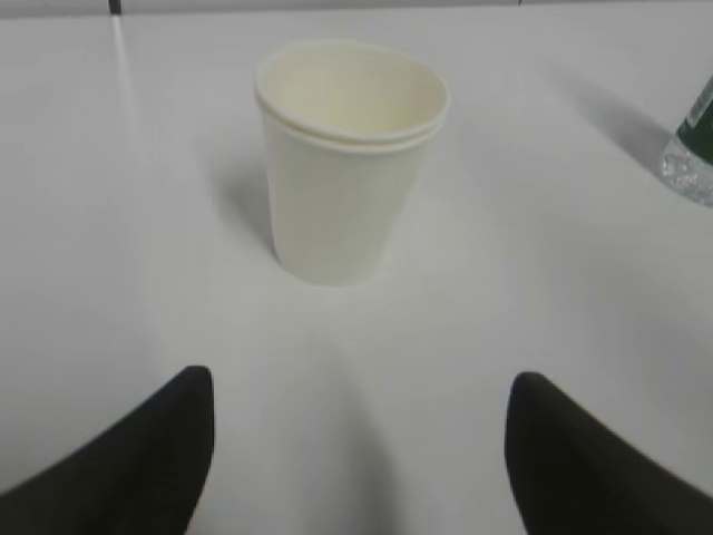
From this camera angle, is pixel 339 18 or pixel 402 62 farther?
pixel 339 18

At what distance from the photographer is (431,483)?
183 millimetres

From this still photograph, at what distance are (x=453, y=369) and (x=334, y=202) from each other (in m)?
0.082

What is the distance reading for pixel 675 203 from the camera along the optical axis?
0.329 m

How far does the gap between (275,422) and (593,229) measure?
203 mm

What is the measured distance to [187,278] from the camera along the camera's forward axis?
23.1 cm

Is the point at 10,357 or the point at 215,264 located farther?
the point at 215,264

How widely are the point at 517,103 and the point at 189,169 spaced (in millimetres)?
238

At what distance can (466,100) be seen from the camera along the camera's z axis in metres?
0.384

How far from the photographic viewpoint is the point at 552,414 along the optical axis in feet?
0.310

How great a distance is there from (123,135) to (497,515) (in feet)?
0.832

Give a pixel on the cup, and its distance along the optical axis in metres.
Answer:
(348, 162), 0.180 metres

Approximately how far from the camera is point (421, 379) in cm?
21.2

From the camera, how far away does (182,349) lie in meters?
0.206

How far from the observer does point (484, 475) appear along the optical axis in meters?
0.188

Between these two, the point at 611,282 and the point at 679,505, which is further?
the point at 611,282

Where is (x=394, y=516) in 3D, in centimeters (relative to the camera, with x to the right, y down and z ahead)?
(1.2, 8.4, 17.4)

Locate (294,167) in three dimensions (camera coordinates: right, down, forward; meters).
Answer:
(-0.022, -0.028, 0.192)
